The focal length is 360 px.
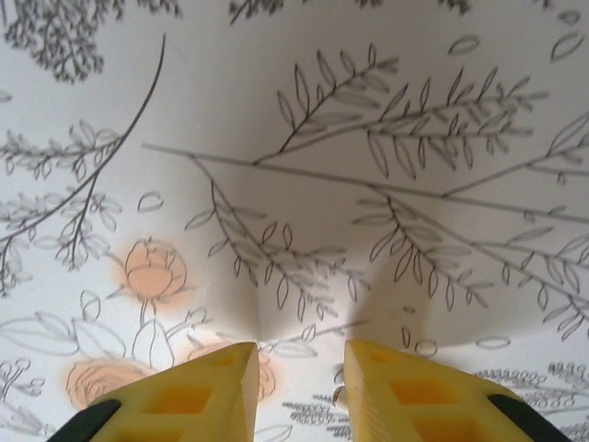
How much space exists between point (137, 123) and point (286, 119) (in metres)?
0.032

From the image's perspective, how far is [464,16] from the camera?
61 millimetres

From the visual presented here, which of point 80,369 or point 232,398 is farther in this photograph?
point 80,369

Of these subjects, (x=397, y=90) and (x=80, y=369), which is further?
(x=80, y=369)

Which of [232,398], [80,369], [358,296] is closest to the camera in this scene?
[232,398]

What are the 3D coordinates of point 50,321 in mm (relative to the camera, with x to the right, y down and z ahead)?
(-73, 30, 105)

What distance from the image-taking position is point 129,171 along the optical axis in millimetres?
80

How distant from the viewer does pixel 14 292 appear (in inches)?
3.96

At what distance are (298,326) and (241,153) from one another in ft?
0.158

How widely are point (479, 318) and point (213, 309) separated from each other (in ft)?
0.222

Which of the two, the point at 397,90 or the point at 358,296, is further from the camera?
the point at 358,296

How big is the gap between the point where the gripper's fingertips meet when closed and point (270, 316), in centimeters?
1.3

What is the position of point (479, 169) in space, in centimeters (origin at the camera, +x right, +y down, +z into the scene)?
(3.7, -1.0, 7.2)

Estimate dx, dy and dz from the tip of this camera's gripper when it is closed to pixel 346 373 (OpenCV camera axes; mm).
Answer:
(11, 3, -2)

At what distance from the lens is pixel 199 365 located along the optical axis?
0.077m

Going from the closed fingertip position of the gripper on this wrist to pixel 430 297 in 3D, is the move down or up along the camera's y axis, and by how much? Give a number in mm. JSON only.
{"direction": "up", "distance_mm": 17}

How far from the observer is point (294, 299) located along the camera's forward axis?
0.300 feet

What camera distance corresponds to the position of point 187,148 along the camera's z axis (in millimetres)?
76

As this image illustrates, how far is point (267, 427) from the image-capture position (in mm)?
117

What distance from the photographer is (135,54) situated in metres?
0.069

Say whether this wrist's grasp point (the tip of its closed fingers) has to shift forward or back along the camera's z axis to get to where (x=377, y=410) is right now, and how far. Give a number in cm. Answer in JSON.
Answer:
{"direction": "back", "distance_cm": 3.3}

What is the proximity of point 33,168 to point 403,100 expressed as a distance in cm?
8.3

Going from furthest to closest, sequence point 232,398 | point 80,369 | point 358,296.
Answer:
1. point 80,369
2. point 358,296
3. point 232,398

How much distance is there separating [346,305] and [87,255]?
2.66 inches

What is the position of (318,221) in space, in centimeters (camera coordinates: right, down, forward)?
(0.5, 0.0, 8.1)

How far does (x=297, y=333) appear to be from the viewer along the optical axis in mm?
97

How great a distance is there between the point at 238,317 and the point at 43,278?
0.179ft
